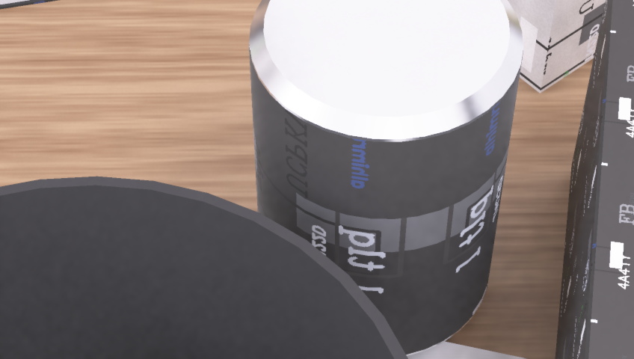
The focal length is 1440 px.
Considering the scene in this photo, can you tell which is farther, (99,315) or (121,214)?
(99,315)

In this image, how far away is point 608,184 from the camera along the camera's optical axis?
14.75 inches

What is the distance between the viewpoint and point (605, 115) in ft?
1.280

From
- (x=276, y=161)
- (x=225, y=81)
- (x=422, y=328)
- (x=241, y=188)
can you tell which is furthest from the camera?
(x=225, y=81)

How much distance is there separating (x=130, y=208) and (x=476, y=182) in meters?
0.094

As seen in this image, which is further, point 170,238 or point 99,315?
point 99,315

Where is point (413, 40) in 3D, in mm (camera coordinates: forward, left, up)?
(382, -26, 37)

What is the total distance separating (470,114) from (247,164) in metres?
0.147

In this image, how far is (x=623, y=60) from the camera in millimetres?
404

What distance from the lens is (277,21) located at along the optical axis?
0.386m

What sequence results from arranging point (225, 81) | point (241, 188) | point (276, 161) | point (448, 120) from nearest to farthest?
point (448, 120) < point (276, 161) < point (241, 188) < point (225, 81)

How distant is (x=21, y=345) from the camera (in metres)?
0.414

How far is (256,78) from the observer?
1.253 ft

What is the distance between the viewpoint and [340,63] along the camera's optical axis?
0.376 meters

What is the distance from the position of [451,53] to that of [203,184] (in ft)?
0.469

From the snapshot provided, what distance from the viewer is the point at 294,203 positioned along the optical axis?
0.400 m

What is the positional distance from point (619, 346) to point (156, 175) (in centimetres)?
20.5

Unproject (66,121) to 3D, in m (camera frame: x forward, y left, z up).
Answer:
(0.514, 0.090, 0.021)

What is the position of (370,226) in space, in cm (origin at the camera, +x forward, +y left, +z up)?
(39.2, -1.5, -1.3)

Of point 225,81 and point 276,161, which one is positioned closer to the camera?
point 276,161

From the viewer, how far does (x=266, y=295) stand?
1.252ft

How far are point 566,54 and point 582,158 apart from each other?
8.0 cm

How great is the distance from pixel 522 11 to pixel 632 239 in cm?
16.0
